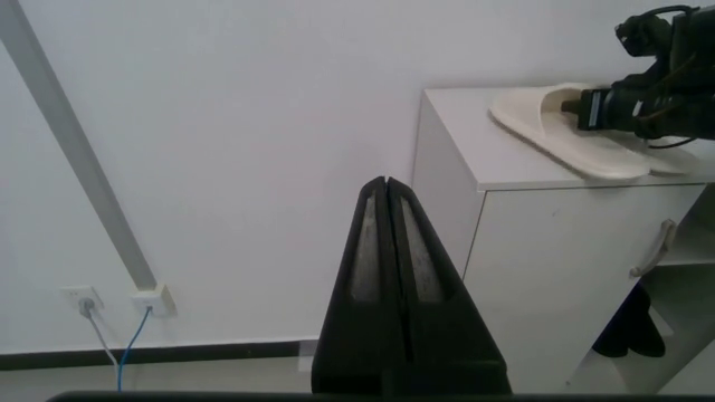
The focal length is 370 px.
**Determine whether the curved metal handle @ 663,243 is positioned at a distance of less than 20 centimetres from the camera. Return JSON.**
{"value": false}

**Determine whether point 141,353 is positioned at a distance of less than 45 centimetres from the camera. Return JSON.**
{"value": false}

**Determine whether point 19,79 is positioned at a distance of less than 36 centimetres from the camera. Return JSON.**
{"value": false}

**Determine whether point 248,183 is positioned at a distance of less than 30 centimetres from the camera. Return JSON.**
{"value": false}

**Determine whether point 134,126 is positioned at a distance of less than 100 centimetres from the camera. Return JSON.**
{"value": true}

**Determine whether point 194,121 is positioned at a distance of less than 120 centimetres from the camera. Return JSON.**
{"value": true}

